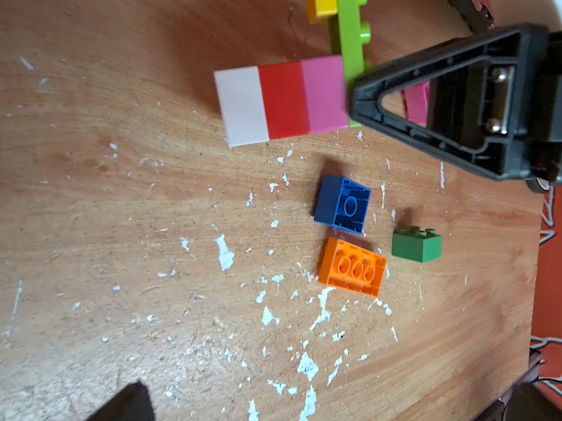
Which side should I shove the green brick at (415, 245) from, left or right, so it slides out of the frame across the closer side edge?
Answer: left
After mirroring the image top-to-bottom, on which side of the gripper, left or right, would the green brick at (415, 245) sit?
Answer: right
